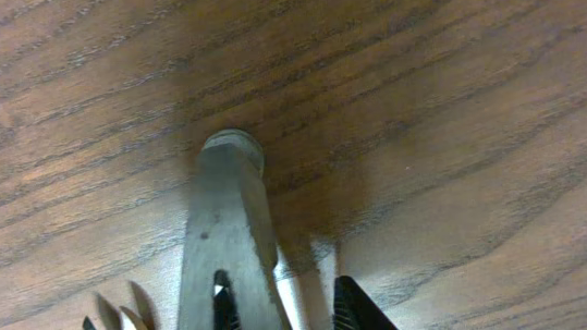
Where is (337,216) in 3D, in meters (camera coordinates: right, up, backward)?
(0.012, -0.014, -0.099)

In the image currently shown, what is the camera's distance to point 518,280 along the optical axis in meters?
0.103

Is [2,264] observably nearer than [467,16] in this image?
No

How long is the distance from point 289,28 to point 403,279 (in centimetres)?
7.7

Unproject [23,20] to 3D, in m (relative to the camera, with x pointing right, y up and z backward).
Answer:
(-0.067, 0.036, -0.087)

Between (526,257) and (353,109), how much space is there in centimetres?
6.7

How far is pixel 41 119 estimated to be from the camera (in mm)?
93

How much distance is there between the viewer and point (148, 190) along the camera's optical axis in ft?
0.322

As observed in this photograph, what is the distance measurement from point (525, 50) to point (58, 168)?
0.125 meters

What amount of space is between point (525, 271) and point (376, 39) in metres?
0.079

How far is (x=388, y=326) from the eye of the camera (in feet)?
0.214

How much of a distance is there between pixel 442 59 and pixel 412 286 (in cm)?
6.4

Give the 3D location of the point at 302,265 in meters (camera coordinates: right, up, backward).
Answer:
(0.003, -0.029, -0.103)

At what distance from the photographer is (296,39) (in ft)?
0.285

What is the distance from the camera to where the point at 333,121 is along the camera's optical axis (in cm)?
9.2

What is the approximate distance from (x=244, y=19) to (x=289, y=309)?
0.272 ft

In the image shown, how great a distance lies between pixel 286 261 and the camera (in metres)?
0.103

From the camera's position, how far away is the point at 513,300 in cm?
10.4

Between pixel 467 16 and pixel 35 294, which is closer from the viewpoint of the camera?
pixel 467 16

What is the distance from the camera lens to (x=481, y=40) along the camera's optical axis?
0.282 feet
